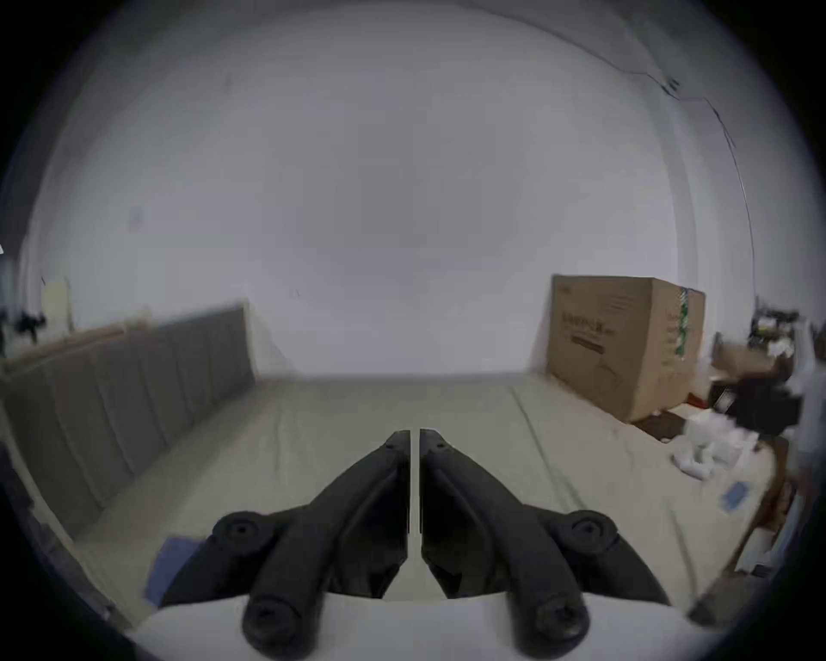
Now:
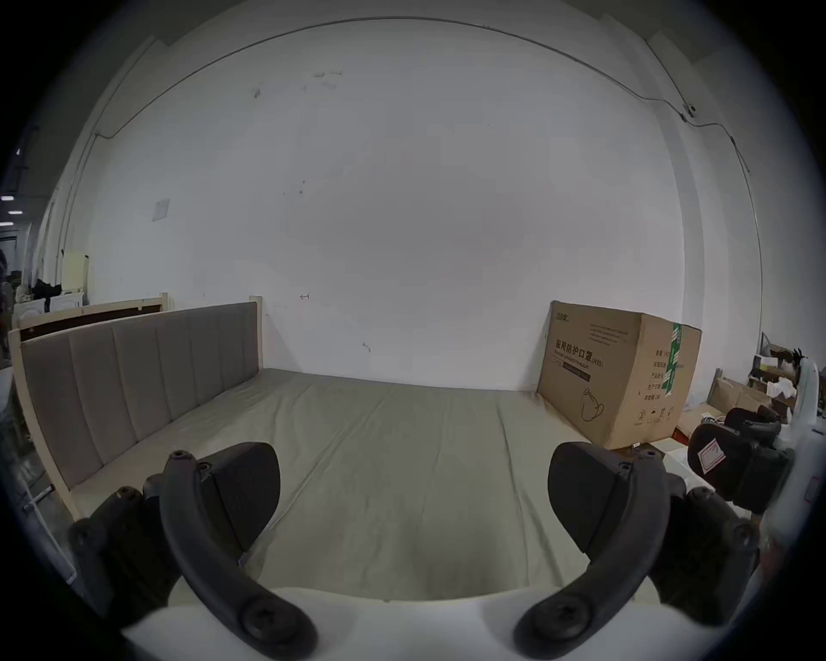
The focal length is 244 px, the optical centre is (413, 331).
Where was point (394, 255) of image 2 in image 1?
[385, 242]
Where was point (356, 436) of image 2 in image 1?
[369, 440]
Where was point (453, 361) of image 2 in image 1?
[458, 347]
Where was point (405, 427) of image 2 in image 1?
[420, 423]
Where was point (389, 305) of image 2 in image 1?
[386, 295]
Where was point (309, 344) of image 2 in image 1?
[304, 346]
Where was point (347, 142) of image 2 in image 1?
[324, 130]
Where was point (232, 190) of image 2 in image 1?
[207, 194]
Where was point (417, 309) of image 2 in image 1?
[415, 297]
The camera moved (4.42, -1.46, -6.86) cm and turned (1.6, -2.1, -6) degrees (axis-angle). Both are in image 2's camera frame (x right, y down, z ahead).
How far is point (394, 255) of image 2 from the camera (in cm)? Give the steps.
In image 1: (385, 242)
Lens distortion: small
Corrected for the turn = (385, 242) rotated by (-1.6, 2.1, 6) degrees = (403, 248)
Parallax in x = 403 - 394 = 9 px, too small to triangulate
Estimated depth ~ 109.4 cm
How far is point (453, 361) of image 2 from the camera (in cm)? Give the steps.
In image 1: (458, 347)
Lens distortion: small
Corrected for the turn = (458, 347) rotated by (-1.6, 2.1, 6) degrees = (465, 359)
Parallax in x = 465 - 453 = 12 px
Pixels from centre = 465 - 413 = 52 px
Depth = (focal length * move right - pixels from centre * move ahead) / parallax = (244 * 4.42 - 52 * (-6.86)) / 12 = (1078.48 - (-356.72)) / 12 = 1435.2 / 12 = 119.6 cm
